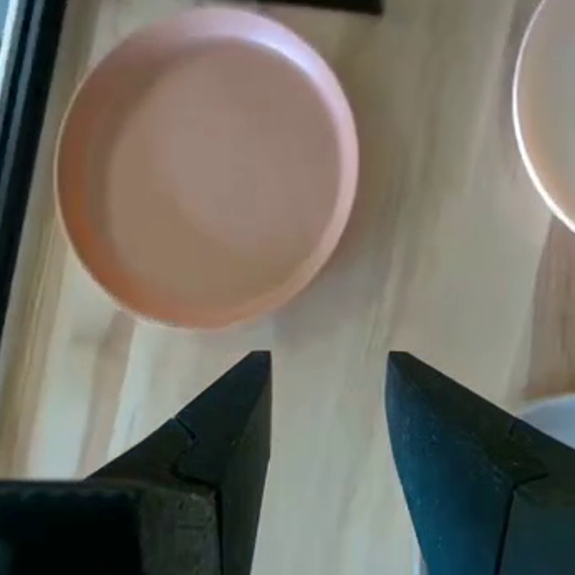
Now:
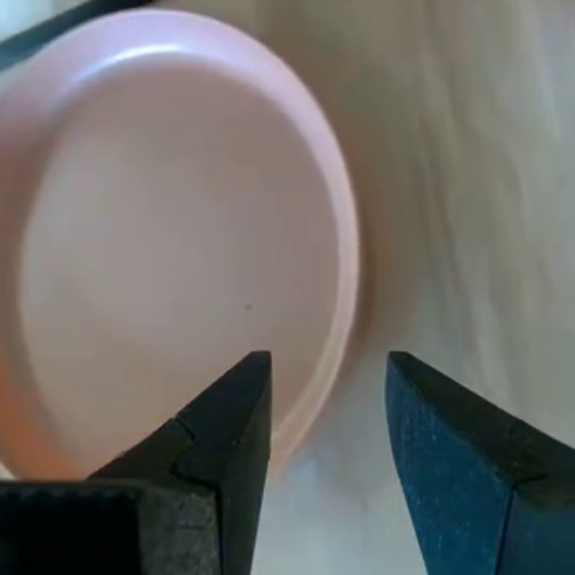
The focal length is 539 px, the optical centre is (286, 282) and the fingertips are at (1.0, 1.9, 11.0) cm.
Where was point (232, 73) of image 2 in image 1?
[304, 76]
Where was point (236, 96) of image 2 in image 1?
[301, 92]
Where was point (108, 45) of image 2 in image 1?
[226, 25]
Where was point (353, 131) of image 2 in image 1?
[368, 149]
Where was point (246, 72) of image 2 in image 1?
[314, 81]
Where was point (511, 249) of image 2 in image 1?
[421, 246]
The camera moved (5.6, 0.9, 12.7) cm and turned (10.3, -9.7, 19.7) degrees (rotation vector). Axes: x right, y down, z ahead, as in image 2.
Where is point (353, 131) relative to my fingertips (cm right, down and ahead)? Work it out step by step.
Match in image 1: (368, 149)
Lens distortion: small
Corrected for the turn = (368, 149) rotated by (-10.3, 9.7, -19.7) degrees = (425, 209)
Shift in y = 209 - 131 = 78 px
Pixels from centre = 209 - 282 = -73 px
Depth = (focal length * move down - pixels from centre * move ahead) / shift = (539 * 0.9 - (-73) * 12.7) / 78 = (485.1 - (-927.1)) / 78 = 1412.2 / 78 = 18.1 cm
Right of the camera = (x - centre x) * depth / focal length = (353 - 286) * 18.1 / 539 = 2.2 cm
Down from the camera = (y - centre y) * depth / focal length = (131 - 282) * 18.1 / 539 = -5.1 cm
Offset = (right, down, depth) - fingertips = (2.2, -5.1, 18.1) - (1.0, 1.9, 11.0) = (1.2, -7.0, 7.1) cm
Between the fingers? no
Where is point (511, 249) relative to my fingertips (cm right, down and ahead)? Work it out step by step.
Match in image 1: (421, 246)
Lens distortion: small
Corrected for the turn = (421, 246) rotated by (-10.3, 9.7, -19.7) degrees = (516, 280)
Shift in y = 280 - 249 = 31 px
Pixels from centre = 280 - 282 = -2 px
Depth = (focal length * move down - pixels from centre * move ahead) / shift = (539 * 0.9 - (-2) * 12.7) / 31 = (485.1 - (-25.4)) / 31 = 510.5 / 31 = 16.5 cm
Right of the camera = (x - centre x) * depth / focal length = (511 - 286) * 16.5 / 539 = 6.9 cm
Down from the camera = (y - centre y) * depth / focal length = (249 - 282) * 16.5 / 539 = -1.0 cm
Offset = (right, down, depth) - fingertips = (6.9, -1.0, 16.5) - (1.0, 1.9, 11.0) = (5.9, -2.9, 5.5) cm
Between the fingers? no
